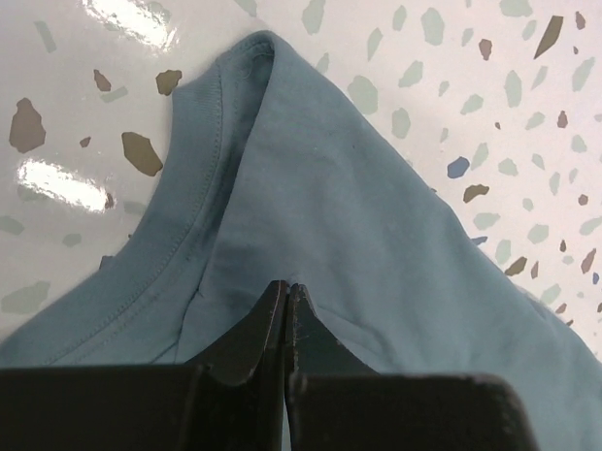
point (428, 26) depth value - 0.19 meters
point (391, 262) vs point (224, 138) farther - Point (391, 262)
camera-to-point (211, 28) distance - 0.16 meters
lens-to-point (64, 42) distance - 0.15 meters
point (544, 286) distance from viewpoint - 0.28 meters
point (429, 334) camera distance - 0.23 meters
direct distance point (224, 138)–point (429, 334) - 0.17 meters
